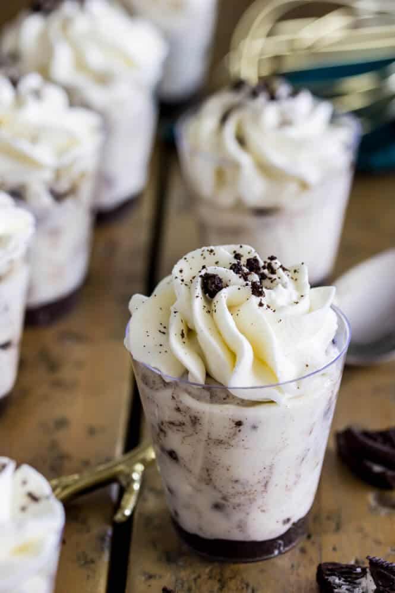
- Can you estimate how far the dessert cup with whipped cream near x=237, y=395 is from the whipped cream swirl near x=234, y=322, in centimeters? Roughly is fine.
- 2 centimetres
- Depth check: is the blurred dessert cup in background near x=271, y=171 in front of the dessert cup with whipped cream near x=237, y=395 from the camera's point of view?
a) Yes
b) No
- b
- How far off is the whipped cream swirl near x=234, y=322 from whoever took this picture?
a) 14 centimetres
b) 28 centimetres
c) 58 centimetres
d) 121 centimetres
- b
